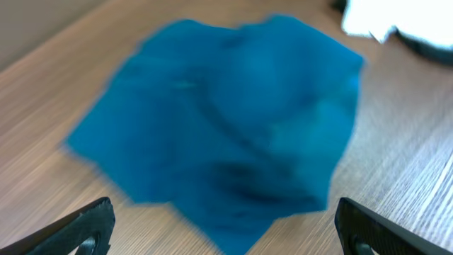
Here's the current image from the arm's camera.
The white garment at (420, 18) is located 36.6 cm from the end effector's fingertips.
